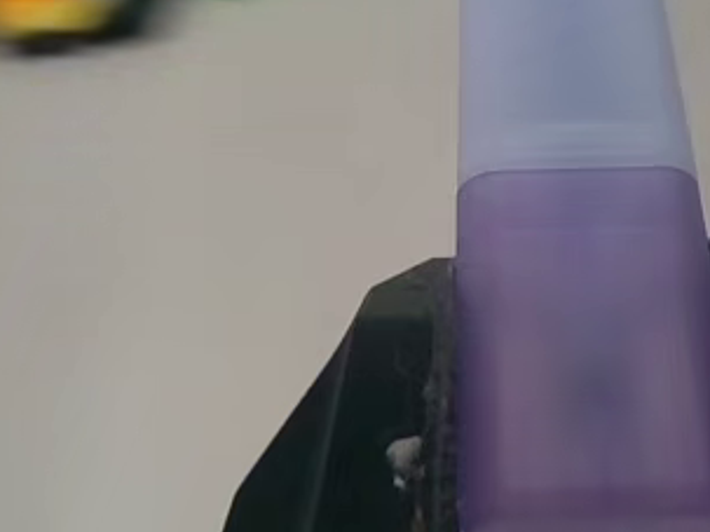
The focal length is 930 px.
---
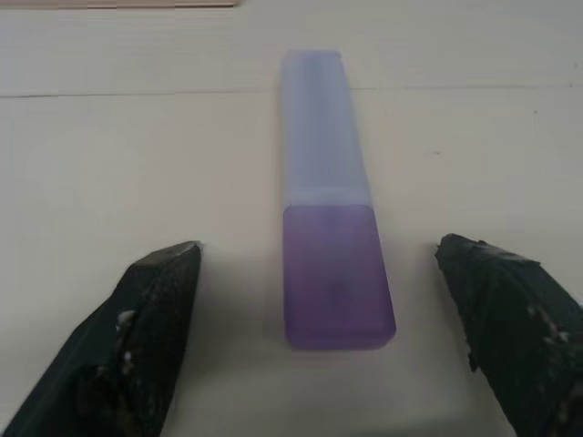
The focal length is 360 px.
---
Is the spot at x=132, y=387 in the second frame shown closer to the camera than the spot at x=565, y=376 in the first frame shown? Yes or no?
yes
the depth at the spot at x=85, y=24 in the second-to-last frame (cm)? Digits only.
58.4
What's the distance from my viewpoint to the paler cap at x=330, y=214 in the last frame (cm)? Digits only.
9.9
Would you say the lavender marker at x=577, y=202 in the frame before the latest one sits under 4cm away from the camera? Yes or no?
no
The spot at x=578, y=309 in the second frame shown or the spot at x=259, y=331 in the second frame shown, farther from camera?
spot at x=259, y=331 in the second frame shown
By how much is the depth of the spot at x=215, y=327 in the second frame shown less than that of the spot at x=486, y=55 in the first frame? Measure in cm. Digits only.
2.1
